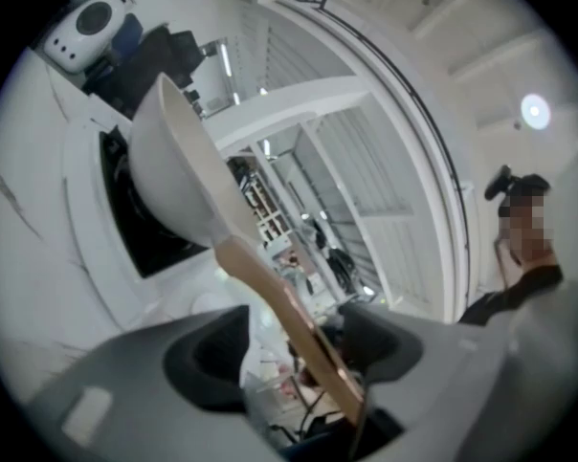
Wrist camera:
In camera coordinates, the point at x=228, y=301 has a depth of 0.36 m.
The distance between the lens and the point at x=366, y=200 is 2.29 m.
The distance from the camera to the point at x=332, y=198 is 1.25 m.
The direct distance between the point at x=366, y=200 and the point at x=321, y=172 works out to 1.56 m.
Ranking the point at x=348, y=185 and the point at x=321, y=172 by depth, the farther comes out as the point at x=348, y=185.
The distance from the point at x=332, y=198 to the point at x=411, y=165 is 0.85 m.
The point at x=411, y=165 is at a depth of 1.03 m.
